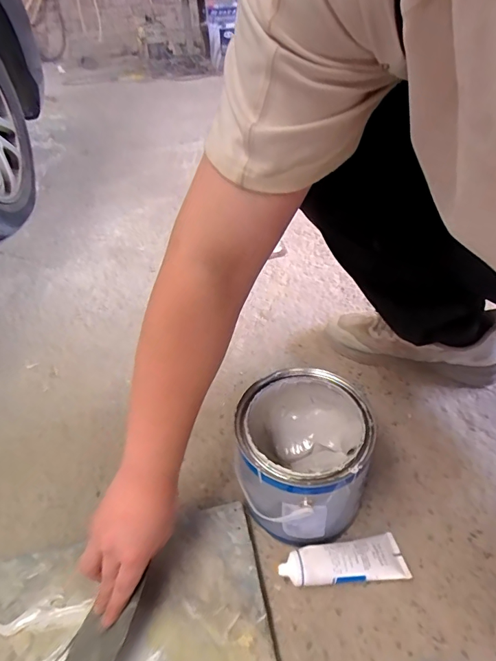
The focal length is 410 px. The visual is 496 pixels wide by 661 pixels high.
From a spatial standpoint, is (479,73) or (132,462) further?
(132,462)

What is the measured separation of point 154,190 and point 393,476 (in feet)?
3.697

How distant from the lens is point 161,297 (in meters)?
0.386

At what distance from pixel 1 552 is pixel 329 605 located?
0.408m

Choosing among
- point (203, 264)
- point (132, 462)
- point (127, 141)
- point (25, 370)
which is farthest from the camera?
point (127, 141)

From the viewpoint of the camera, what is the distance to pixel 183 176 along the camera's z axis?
1.421 m

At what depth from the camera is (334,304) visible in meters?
0.844

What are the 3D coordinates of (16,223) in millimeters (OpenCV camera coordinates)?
(-667, -307, 1176)

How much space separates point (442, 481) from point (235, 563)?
29.5 cm

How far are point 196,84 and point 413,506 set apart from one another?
97.07 inches

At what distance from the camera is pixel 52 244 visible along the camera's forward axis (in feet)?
3.726

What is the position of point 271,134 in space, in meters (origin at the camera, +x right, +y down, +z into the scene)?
(0.017, -0.142, 0.296)

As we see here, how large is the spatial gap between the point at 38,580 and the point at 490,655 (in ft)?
1.645

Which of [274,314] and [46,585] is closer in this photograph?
[46,585]

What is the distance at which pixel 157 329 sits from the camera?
1.268 ft

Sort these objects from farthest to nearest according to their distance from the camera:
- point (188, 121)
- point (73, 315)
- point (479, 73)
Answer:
point (188, 121) > point (73, 315) > point (479, 73)

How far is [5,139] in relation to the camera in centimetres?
115.4

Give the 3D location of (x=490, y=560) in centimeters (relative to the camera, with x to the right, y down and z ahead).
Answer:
(28.5, 27.0, 48.1)

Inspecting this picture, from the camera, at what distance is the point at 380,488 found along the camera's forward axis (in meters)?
0.551

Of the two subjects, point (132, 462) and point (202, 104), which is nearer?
point (132, 462)

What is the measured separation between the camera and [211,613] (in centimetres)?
44.6

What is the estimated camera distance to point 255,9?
10.35 inches

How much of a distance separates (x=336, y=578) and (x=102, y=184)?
1366mm
